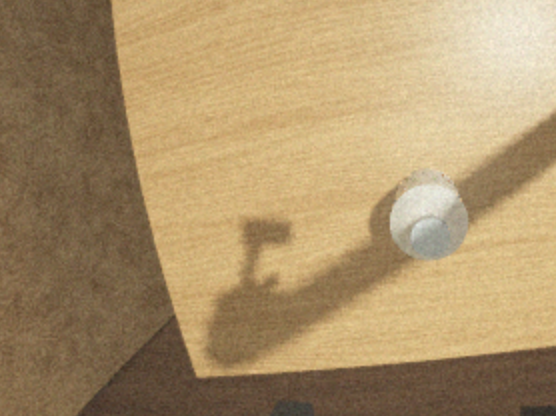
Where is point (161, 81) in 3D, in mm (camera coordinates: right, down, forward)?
(-140, -148, 538)

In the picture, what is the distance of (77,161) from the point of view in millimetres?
718

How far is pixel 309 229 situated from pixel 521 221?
0.758ft

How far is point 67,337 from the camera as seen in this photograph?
0.631 meters

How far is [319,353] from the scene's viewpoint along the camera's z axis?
556 mm

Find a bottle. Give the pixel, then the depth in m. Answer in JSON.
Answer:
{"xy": [427, 209], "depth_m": 0.359}

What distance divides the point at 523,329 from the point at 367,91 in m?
0.320

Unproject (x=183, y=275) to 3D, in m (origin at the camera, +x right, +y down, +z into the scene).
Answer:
(-0.119, 0.079, 0.584)

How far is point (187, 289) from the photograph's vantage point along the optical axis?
587 millimetres

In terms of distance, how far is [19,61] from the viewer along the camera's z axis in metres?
0.606

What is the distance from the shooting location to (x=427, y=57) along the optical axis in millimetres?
453

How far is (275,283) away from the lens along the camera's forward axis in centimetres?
55.1

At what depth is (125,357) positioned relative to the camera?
74.6 cm
